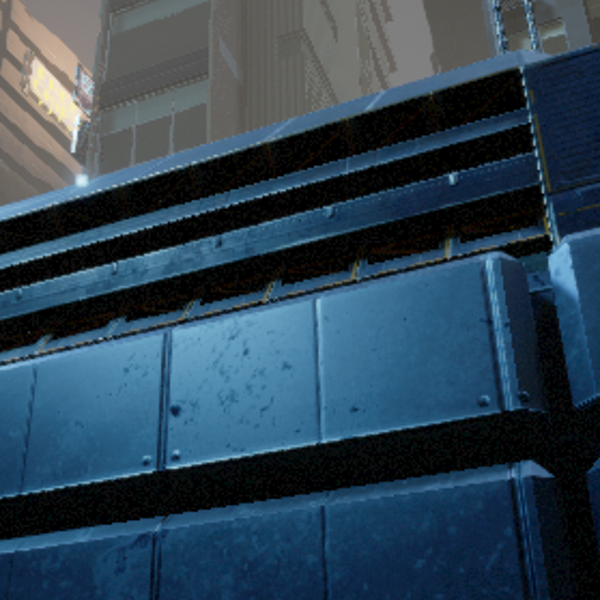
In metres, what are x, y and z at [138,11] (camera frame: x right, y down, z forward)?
(-7.22, -12.97, 36.99)

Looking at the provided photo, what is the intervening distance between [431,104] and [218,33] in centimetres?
3177

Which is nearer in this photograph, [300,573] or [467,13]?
[300,573]

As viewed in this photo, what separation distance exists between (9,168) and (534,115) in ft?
192

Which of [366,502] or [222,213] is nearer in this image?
[366,502]

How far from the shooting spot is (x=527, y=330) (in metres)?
2.70

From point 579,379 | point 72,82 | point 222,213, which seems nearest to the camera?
point 579,379

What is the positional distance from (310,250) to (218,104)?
29121mm

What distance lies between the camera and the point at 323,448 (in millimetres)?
2751

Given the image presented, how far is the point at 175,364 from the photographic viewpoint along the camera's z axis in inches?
128

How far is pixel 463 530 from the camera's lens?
234cm

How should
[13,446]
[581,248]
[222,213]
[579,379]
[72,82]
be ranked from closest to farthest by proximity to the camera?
[579,379]
[581,248]
[13,446]
[222,213]
[72,82]

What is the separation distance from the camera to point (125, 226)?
456cm

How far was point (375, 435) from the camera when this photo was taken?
2.67m

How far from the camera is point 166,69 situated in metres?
33.7

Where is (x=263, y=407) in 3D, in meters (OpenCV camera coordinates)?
(-0.15, 0.48, 2.95)

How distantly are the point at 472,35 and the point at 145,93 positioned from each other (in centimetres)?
1718

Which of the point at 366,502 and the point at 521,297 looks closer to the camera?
the point at 366,502

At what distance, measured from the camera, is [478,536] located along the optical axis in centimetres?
230

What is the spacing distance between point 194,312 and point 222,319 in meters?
0.72

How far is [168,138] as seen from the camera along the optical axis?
104 ft

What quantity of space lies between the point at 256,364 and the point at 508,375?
110 cm

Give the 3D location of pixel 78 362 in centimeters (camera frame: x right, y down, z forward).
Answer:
(-105, 34, 350)
